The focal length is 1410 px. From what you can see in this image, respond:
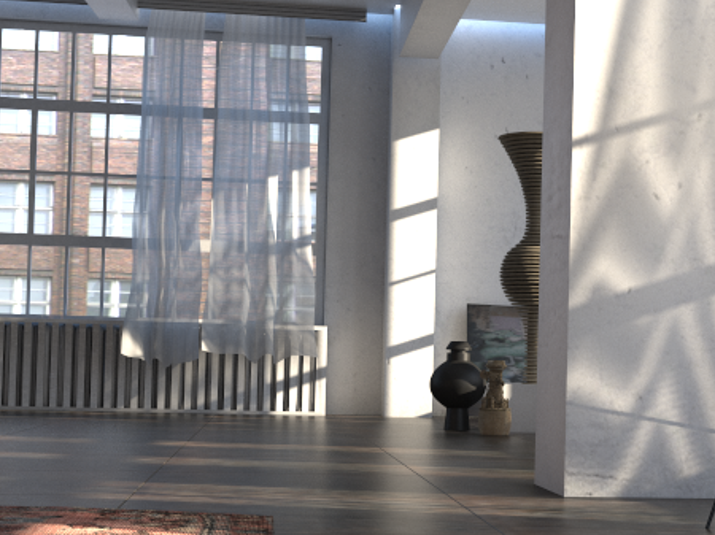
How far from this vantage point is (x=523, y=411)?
10549 millimetres

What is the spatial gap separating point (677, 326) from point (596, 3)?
123cm

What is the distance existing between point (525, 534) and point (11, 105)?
10954mm

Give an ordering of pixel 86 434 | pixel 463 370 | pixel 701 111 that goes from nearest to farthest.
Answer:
1. pixel 701 111
2. pixel 86 434
3. pixel 463 370

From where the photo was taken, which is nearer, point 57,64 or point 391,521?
point 391,521

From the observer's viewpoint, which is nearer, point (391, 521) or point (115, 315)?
point (391, 521)

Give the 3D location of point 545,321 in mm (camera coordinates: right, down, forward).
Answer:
(744, 213, 5516)

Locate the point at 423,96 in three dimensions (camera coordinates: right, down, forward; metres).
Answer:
(0.65, -1.67, 13.80)

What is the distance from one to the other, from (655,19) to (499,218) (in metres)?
8.96

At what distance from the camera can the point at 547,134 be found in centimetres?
563

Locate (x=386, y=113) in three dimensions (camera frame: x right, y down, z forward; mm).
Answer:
(300, -1534, 14148)

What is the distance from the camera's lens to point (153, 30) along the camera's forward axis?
45.3 feet

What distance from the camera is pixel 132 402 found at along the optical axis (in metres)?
13.4

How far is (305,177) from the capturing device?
45.2 ft

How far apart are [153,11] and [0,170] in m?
2.10

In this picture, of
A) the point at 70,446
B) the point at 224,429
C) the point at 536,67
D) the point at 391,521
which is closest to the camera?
the point at 391,521

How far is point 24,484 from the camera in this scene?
5.18 m

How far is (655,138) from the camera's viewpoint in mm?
5171

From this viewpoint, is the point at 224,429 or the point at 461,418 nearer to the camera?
the point at 224,429

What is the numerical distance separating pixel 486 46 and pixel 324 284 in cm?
292

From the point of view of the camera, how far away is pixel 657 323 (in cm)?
512

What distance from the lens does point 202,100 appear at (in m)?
13.8

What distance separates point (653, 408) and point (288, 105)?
9197 millimetres
